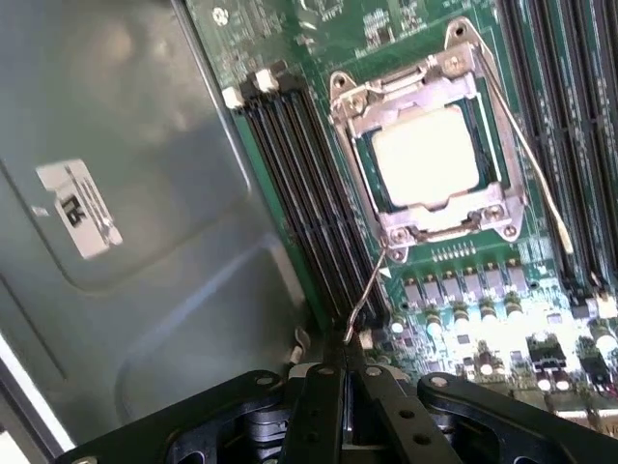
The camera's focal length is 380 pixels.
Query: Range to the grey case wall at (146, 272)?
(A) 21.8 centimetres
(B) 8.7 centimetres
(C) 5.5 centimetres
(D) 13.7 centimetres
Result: (D) 13.7 centimetres
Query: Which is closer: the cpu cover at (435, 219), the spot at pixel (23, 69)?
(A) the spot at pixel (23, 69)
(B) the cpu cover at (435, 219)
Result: (A) the spot at pixel (23, 69)
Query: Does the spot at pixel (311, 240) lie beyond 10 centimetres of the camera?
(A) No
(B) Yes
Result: (B) Yes
